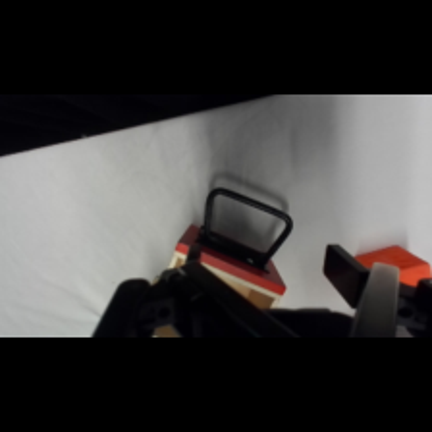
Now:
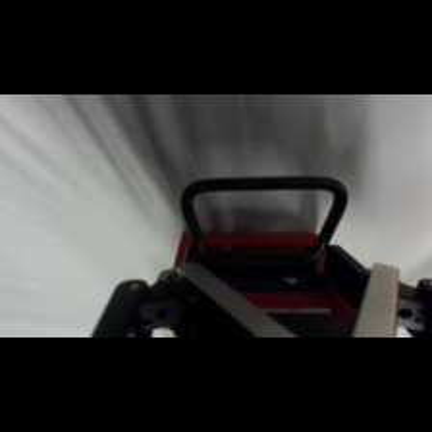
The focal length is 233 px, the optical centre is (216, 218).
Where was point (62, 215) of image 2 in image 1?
[117, 239]
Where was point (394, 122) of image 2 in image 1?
[304, 239]
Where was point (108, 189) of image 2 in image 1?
[152, 232]
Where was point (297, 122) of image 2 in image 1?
[259, 226]
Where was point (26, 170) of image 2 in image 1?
[112, 210]
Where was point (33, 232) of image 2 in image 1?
[93, 244]
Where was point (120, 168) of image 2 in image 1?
[164, 223]
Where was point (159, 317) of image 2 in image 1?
on the gripper
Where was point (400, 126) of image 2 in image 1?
[307, 242]
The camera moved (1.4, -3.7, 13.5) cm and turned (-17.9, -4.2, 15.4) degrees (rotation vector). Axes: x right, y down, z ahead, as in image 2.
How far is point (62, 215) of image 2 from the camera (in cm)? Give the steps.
Match in image 1: (117, 239)
Lens distortion: small
Without the rotation = (117, 239) rotated by (17.9, 4.2, -15.4) degrees = (135, 190)
Parallax in x = 135 − 62 = 73 px
Pixels from centre = 135 − 216 = -81 px
Depth = (focal length × move right − pixels from centre × move ahead) / parallax = (233 × 1.4 − (-81) × 13.5) / 73 = (326.2 − (-1093.5)) / 73 = 1419.7 / 73 = 19.4 cm
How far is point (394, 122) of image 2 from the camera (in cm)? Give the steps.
Match in image 1: (304, 239)
Lens distortion: small
Without the rotation = (304, 239) rotated by (17.9, 4.2, -15.4) degrees = (320, 137)
Parallax in x = 320 − 394 = -74 px
Pixels from centre = 320 − 216 = 104 px
Depth = (focal length × move right − pixels from centre × move ahead) / parallax = (233 × 1.4 − 104 × 13.5) / (-74) = (326.2 − 1404) / (-74) = -1077.8 / (-74) = 14.6 cm
